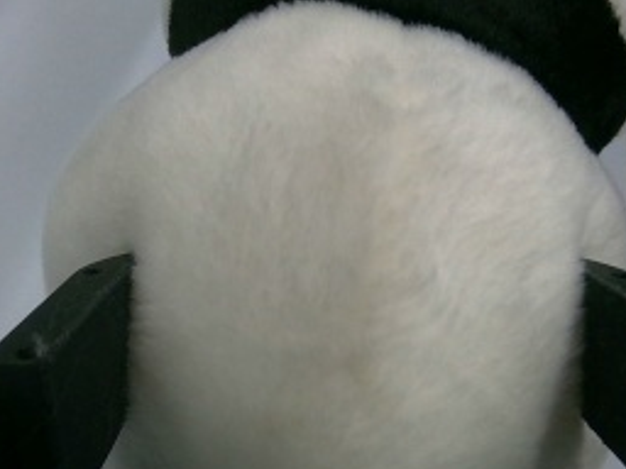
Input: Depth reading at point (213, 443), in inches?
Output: 3.2 inches
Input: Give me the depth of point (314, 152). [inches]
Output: 3.2 inches
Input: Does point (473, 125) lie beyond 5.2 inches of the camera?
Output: no
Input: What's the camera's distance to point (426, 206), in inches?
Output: 3.2 inches
